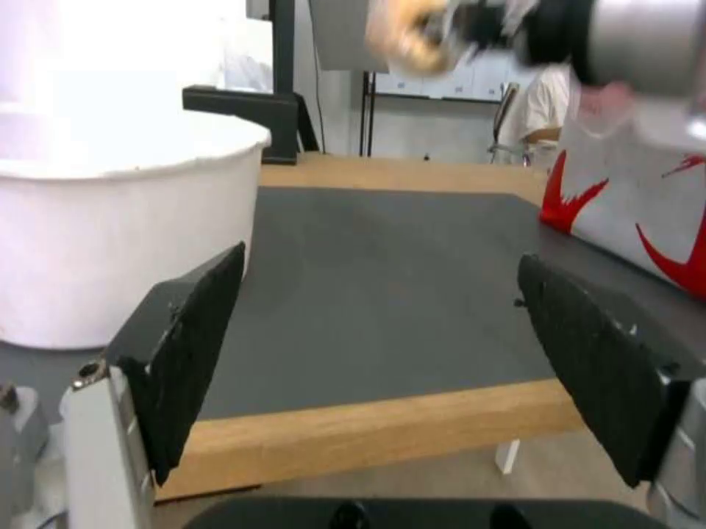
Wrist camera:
- For my depth test, please say which of the point at (44, 131) and the bowl located at (111, 236) is the farther object.
- the point at (44, 131)
- Estimate how far from the lens the point at (76, 293) is. A rough figure will do.
- approx. 21 cm
- Distance of the point at (382, 365) from the lens? A rough figure will do.
- approx. 24 cm
- Please report the distance between the lens and the point at (600, 240). A rough figure will do.
- approx. 43 cm
- How far from the camera would you say the point at (72, 92) is? A rough figure will do.
- approx. 67 cm
- Which one is more in the foreground, the point at (95, 23) or the point at (104, 411)?
- the point at (104, 411)
- How much distance lies between the point at (104, 411) and the bowl located at (111, 236), point to point? A rough figure will do.
- approx. 16 cm
